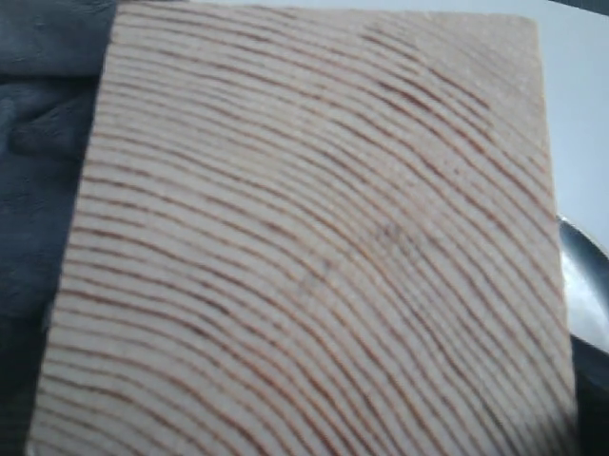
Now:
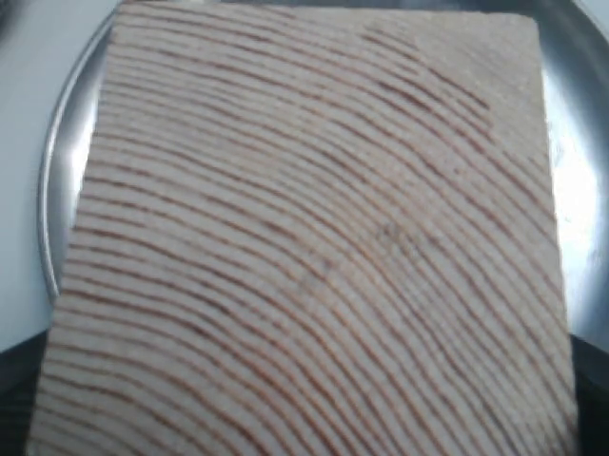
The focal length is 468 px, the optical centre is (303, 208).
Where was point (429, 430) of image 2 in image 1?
moved
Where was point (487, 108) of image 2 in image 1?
moved
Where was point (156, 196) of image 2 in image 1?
moved
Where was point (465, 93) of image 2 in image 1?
moved
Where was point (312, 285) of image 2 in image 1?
moved
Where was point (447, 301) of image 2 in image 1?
moved
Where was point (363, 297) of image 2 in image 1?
moved
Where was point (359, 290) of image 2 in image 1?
moved
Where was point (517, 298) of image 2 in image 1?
moved
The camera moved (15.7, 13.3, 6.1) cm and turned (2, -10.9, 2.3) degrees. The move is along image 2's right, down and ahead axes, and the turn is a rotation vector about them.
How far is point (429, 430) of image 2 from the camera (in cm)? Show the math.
In image 1: it moved, so can't triangulate
Depth: about 6.3 cm
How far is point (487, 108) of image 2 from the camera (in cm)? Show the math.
In image 1: it moved, so can't triangulate
Depth: about 7.3 cm
